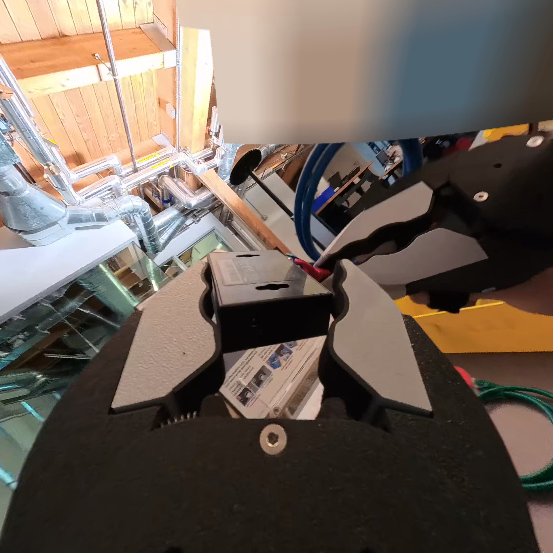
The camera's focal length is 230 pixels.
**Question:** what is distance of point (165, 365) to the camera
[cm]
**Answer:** approx. 6.8 centimetres

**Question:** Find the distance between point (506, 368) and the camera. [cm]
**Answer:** approx. 33.6 centimetres

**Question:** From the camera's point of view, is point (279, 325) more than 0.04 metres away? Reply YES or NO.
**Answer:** YES

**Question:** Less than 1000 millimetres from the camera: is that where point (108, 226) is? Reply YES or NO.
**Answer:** NO

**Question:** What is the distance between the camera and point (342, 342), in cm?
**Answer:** approx. 7.7 centimetres

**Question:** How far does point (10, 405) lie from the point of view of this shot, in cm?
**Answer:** approx. 459.4 centimetres

